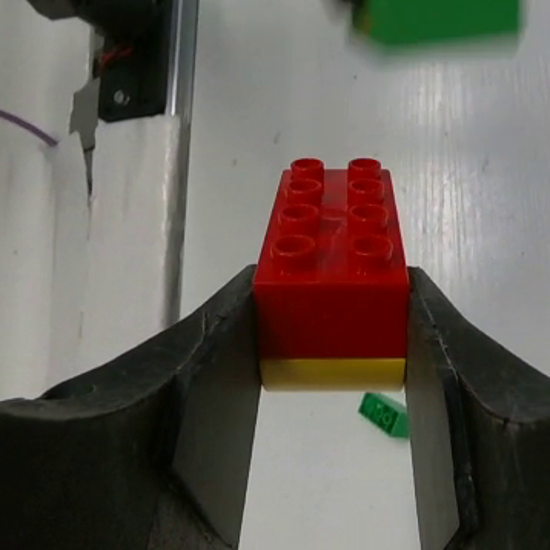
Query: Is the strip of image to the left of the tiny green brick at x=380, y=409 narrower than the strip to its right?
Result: no
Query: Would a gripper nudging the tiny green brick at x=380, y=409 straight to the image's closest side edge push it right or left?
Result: right
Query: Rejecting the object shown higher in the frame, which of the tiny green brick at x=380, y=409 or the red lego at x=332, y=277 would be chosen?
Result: the tiny green brick
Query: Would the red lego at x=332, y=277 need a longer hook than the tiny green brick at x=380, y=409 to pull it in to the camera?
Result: no
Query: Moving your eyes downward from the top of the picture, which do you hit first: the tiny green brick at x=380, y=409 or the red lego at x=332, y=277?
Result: the red lego
